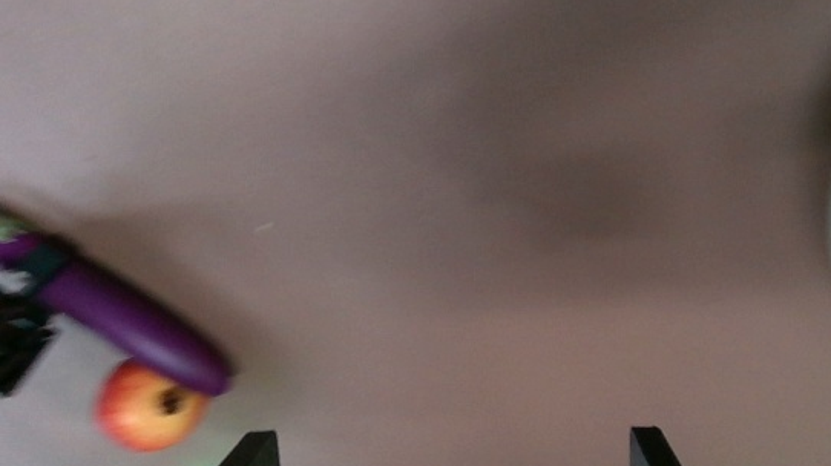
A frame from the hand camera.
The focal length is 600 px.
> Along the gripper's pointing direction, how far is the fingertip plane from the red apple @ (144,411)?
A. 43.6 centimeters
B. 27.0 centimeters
B. 27.0 centimeters
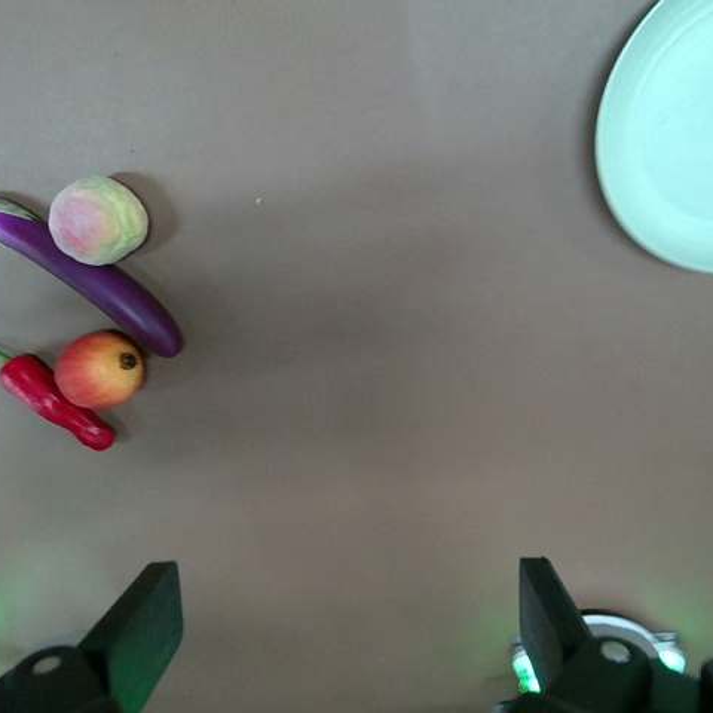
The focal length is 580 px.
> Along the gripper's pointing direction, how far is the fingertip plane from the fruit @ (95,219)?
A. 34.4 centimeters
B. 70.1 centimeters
A. 34.4 centimeters
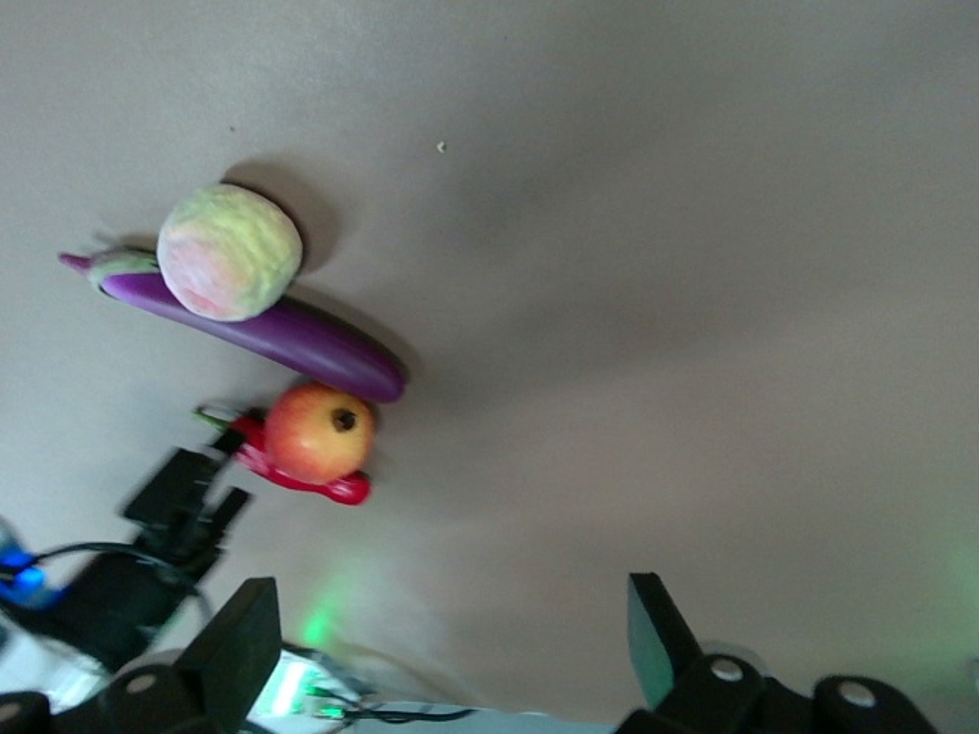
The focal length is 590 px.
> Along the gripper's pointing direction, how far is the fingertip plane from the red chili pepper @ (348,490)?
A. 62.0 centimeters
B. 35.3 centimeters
B. 35.3 centimeters
